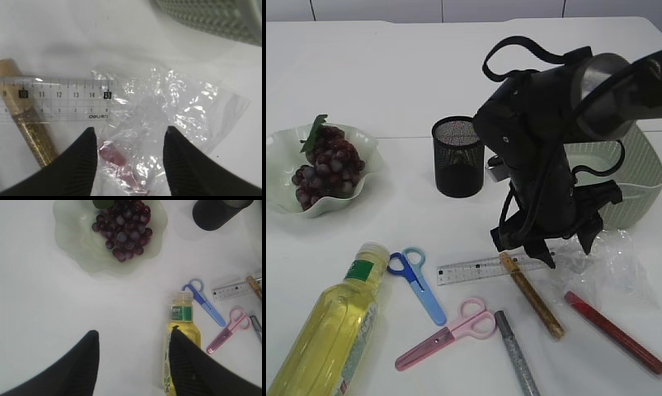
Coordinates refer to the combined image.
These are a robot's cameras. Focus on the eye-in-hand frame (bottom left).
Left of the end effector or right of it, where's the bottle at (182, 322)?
right
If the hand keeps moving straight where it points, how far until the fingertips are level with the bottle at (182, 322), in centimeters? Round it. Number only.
24
